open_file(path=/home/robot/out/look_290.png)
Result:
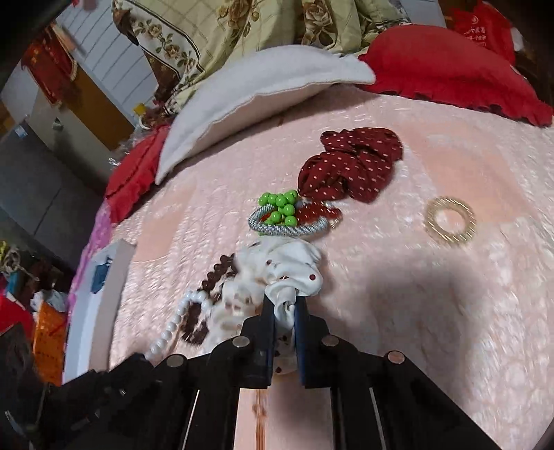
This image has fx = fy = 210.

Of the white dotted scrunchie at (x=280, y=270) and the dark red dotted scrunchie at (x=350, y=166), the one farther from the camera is the dark red dotted scrunchie.
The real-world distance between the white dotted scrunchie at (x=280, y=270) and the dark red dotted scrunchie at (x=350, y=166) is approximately 9cm.
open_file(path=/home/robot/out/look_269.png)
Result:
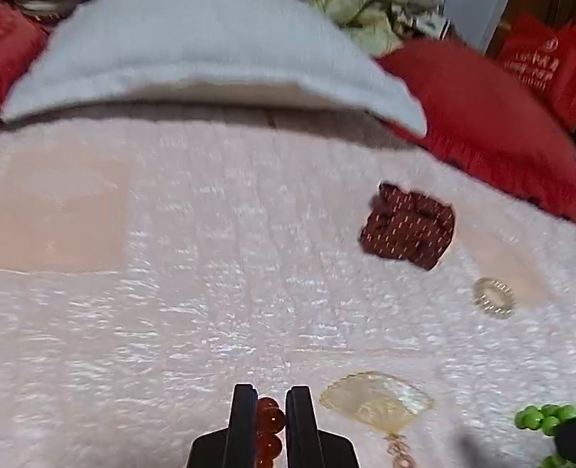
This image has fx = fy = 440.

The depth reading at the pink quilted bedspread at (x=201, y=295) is 27cm.
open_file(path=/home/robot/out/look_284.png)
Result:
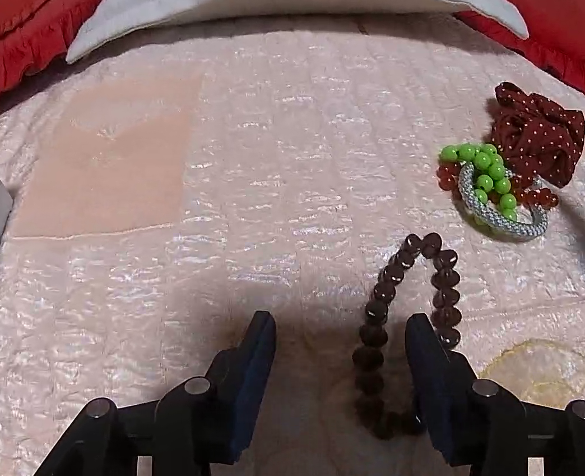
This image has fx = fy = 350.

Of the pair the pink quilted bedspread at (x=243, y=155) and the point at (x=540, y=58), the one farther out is the point at (x=540, y=58).
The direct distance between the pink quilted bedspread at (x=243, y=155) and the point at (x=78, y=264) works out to 10cm.
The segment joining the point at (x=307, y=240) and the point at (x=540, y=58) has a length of 35cm.
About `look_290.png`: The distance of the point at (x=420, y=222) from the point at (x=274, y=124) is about 27cm.
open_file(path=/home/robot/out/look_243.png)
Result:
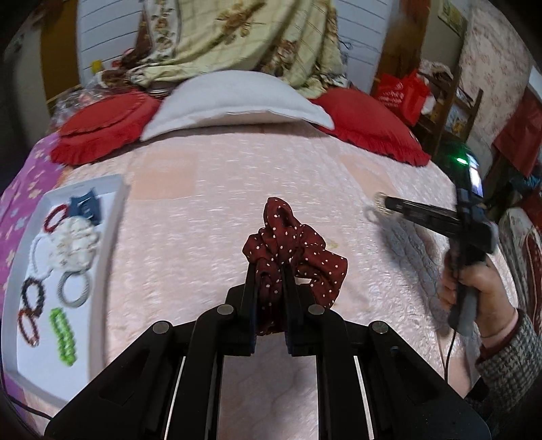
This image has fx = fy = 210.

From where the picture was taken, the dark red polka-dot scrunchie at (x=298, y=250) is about 13cm away.
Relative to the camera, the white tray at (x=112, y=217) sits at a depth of 23cm.
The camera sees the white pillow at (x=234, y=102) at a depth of 38cm.
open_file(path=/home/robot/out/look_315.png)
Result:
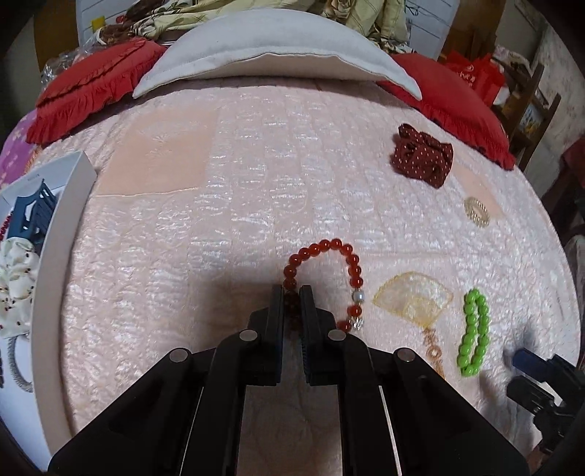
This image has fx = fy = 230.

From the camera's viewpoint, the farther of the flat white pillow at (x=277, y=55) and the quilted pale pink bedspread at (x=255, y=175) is the flat white pillow.
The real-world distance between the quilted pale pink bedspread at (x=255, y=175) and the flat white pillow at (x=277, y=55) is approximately 19cm.
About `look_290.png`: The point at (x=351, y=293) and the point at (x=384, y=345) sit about 4cm from each other.
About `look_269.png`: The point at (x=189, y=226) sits 31cm from the camera.
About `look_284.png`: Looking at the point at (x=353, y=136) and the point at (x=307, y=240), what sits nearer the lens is the point at (x=307, y=240).
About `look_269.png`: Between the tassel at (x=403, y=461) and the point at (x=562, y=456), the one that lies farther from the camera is the tassel at (x=403, y=461).
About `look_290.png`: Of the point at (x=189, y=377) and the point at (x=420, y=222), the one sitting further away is the point at (x=420, y=222).
